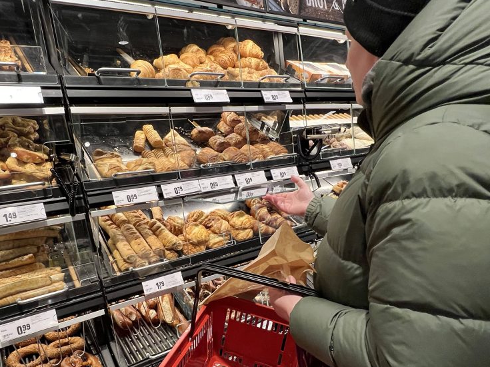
> what is distance between the brown paper bag near (271, 266) and the red plastic basket handle near (243, 276)
(Unit: cm)
15.3 cm.
> When you look at this photo, can you tell me which of the two, the brown paper bag near (271, 266) or the red plastic basket handle near (243, 276), is positioned farther away from the camera that took it?
The brown paper bag.
> Report the depth value at point (265, 340). (Unit: cm)
102.4 cm.
> I need the actual distance from point (265, 340) to point (447, 17), not the on-screen one. (Unit: cm)
77.4 cm.
> Estimate the distance that separates point (475, 213) and point (343, 278). (Unit: cm)
24.0 cm.
> Say which is more distant from the camera: point (447, 17) or point (343, 278).
Point (343, 278).
> What distance separates point (475, 213) from the camera in cm?
57.9 cm.
